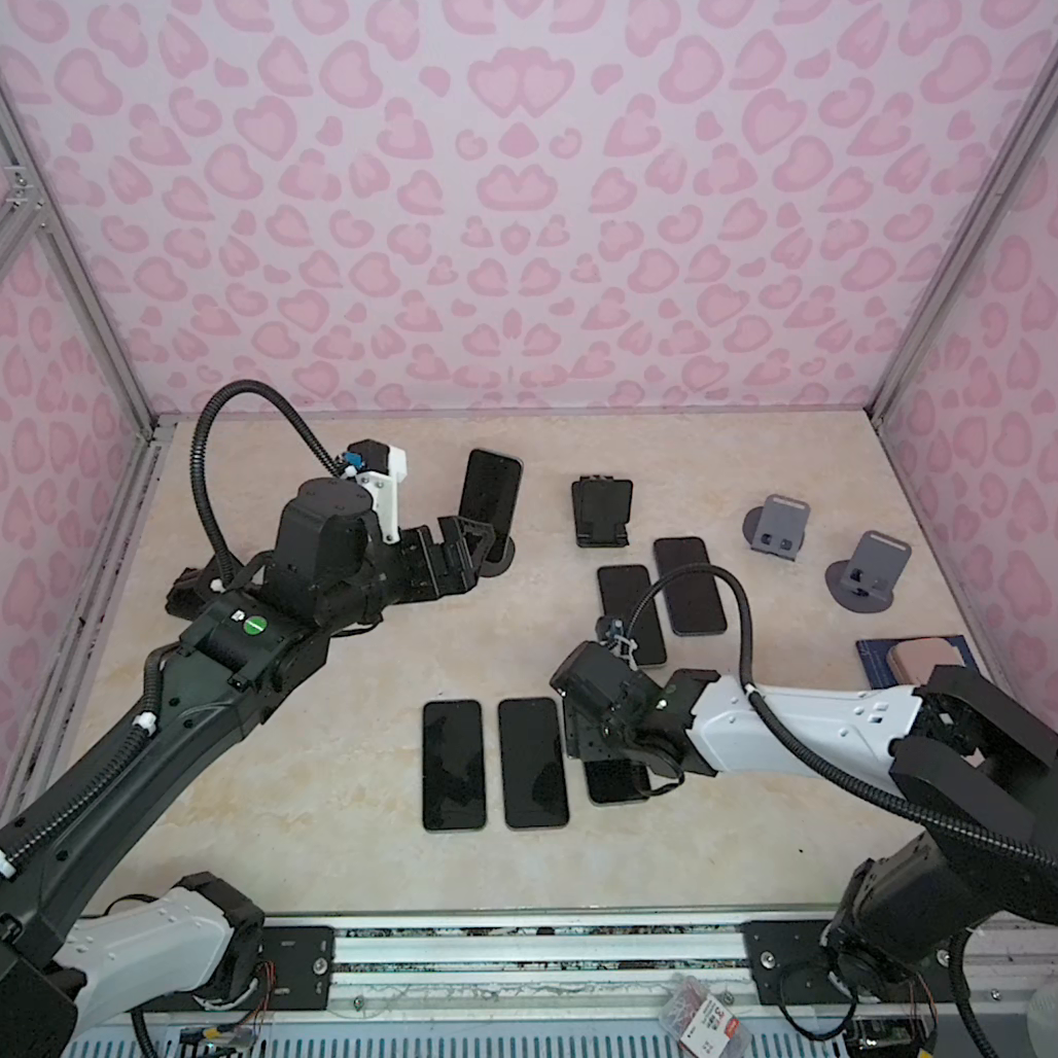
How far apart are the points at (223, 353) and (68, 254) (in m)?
0.243
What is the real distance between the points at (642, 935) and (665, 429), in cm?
70.7
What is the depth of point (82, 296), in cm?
104.9
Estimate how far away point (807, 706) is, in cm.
55.2
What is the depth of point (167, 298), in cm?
108.9
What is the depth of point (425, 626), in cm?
100.1
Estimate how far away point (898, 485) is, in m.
1.174
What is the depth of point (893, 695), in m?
0.512
